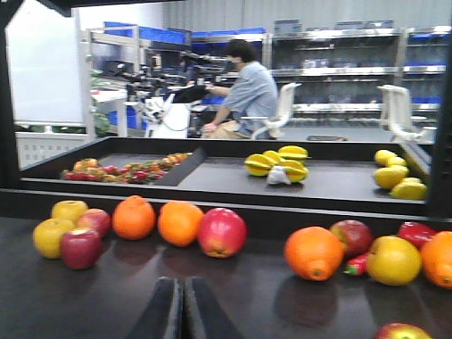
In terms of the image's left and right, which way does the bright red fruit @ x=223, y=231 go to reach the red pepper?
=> right
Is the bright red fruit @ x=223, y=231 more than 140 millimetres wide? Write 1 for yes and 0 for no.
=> 0
